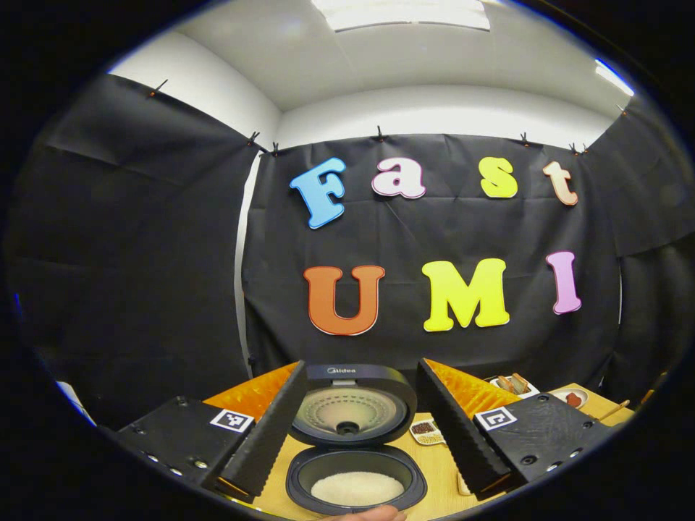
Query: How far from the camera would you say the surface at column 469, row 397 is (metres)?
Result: 0.081 metres
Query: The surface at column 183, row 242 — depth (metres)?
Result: 0.673 metres
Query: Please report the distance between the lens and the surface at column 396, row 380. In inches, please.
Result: 10.4 inches
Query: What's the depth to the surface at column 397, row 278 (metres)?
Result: 0.807 metres
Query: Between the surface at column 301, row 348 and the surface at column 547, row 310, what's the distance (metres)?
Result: 0.969 metres
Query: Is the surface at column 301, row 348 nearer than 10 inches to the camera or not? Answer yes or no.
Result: no
